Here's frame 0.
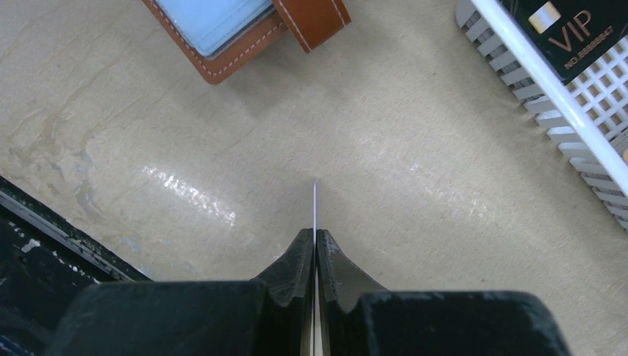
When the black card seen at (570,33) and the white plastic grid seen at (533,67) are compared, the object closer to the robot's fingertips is the white plastic grid.
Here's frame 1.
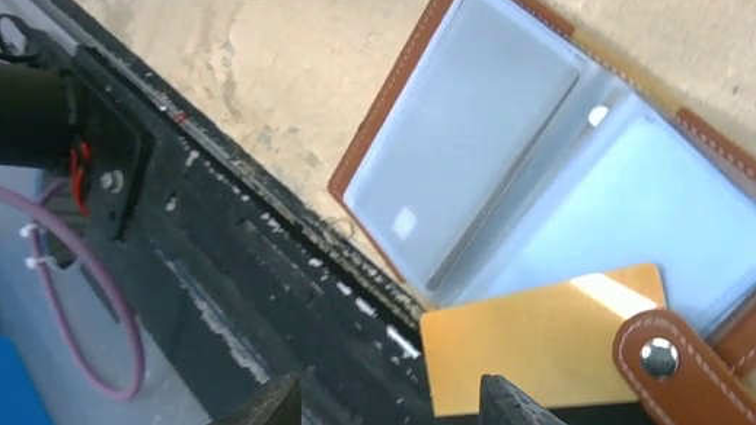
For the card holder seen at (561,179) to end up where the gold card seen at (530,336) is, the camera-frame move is 0.3 inches to the left, 1.8 inches down and 0.3 inches forward.
